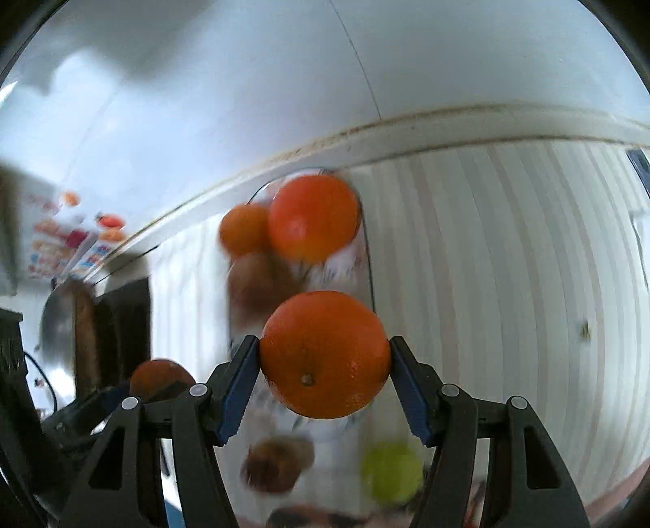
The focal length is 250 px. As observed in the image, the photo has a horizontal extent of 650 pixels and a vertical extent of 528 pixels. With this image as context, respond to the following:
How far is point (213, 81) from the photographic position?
0.147 metres

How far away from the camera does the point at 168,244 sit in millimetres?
383

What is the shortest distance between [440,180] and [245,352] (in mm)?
240

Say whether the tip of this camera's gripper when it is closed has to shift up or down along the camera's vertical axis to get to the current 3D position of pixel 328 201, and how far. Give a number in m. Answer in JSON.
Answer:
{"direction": "up", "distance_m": 0.095}

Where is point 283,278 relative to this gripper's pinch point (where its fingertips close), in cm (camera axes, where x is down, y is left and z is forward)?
(-3.5, 3.6, 8.9)

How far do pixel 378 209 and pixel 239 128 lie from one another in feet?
0.543

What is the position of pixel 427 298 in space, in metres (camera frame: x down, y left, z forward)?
(0.020, -0.093, 0.211)

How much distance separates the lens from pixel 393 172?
248 mm

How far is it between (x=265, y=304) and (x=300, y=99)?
18.8 centimetres

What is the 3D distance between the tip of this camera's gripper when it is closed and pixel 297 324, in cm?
3.8

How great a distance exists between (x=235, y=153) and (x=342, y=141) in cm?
11.9

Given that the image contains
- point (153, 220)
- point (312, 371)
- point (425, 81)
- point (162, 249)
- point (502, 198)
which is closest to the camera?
point (312, 371)

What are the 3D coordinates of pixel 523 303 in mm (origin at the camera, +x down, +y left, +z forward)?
(25, -181, 172)

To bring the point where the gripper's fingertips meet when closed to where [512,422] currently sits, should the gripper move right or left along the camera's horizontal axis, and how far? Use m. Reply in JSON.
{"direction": "right", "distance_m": 0.056}

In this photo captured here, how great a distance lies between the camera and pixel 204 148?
8.90 inches

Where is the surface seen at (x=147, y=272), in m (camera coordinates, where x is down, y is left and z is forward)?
(-0.007, 0.340, 0.400)

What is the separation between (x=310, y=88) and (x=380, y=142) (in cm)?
9.5

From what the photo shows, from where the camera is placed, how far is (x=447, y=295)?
0.204m

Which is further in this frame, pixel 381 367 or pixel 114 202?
pixel 114 202

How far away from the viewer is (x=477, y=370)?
17.8 cm

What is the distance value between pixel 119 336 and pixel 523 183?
0.637 m

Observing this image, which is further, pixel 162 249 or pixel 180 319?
pixel 162 249

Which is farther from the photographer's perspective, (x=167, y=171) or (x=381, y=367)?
(x=167, y=171)

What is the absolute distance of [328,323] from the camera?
0.096 meters

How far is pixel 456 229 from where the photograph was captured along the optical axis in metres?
0.211

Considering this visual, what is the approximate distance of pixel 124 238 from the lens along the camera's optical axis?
379 millimetres

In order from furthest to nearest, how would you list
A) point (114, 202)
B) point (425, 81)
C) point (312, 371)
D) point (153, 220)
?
point (153, 220)
point (114, 202)
point (425, 81)
point (312, 371)
